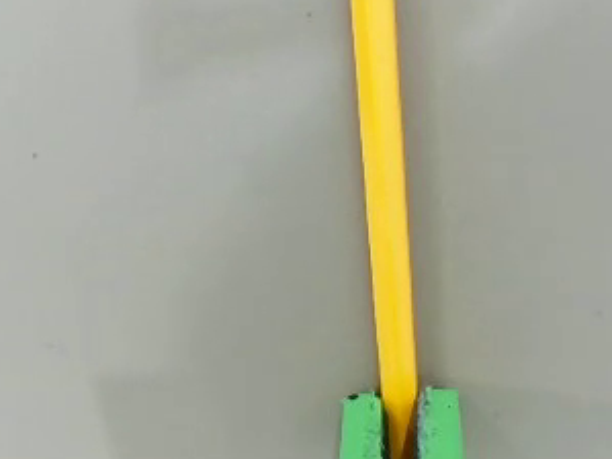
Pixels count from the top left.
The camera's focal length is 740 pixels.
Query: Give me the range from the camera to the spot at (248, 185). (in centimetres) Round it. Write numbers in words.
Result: fourteen centimetres
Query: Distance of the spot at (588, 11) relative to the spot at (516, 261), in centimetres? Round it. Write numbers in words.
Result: five centimetres
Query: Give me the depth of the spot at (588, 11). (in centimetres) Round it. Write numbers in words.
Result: twelve centimetres
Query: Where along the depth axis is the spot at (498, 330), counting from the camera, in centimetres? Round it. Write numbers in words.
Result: fourteen centimetres
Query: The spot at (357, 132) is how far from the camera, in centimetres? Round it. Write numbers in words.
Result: thirteen centimetres
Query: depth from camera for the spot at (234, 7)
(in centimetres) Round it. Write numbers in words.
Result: thirteen centimetres
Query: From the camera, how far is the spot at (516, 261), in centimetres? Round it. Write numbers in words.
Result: fourteen centimetres
